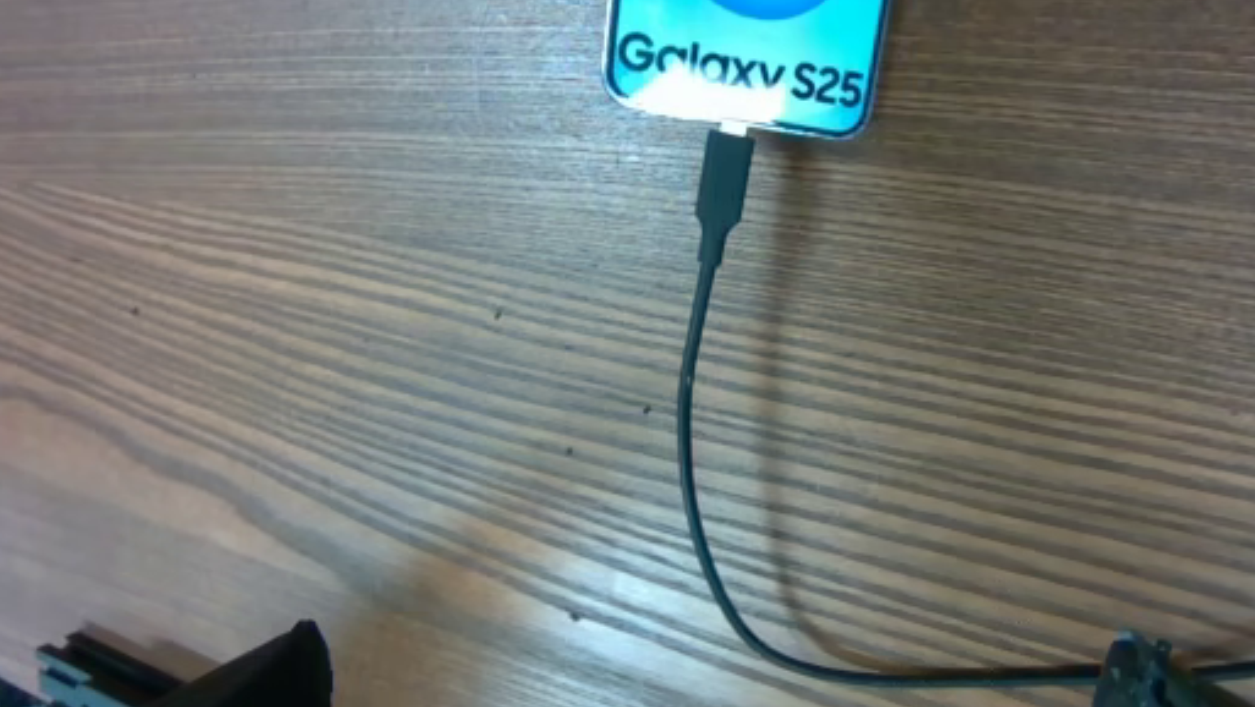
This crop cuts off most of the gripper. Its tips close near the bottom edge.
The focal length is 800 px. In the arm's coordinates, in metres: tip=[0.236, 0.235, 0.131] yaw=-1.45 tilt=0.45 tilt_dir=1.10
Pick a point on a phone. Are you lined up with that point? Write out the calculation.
Phone: at (747, 23)
Going straight down, the gripper lands at: (905, 423)
Error right in the image ~ -0.038 m
Error up in the image ~ 0.103 m
Image right, in the arm's axes = (cos(yaw), sin(yaw)) = (cos(-1.45), sin(-1.45)) = (0.121, -0.993)
Image up, in the arm's axes = (-sin(yaw), cos(yaw)) = (0.993, 0.121)
Move = error right * image right + error up * image up = -0.038 * (0.121, -0.993) + 0.103 * (0.993, 0.121) = (0.098, 0.050) m
Goal = tip + move = (0.236, 0.235) + (0.098, 0.050) = (0.334, 0.285) m
Distance to move = sqrt(0.098**2 + 0.050**2) = 0.110 m
Lined up (within 0.02 m)? 0.110 >= 0.02, so no
